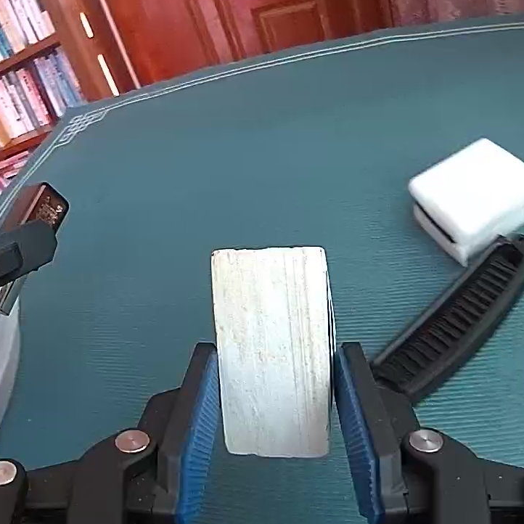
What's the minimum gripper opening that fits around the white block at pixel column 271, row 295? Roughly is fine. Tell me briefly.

3 cm or so.

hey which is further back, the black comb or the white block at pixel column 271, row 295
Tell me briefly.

The black comb is further.

